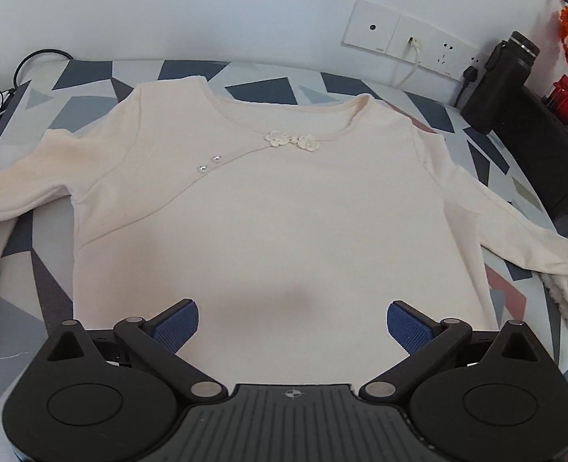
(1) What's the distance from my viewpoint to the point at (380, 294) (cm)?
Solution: 24.4 cm
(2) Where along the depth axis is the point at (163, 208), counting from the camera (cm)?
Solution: 24.3 cm
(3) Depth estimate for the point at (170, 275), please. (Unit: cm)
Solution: 21.3 cm
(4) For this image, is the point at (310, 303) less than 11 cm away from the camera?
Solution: no
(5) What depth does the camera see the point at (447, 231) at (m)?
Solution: 0.301 m
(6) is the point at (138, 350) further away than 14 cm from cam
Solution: no
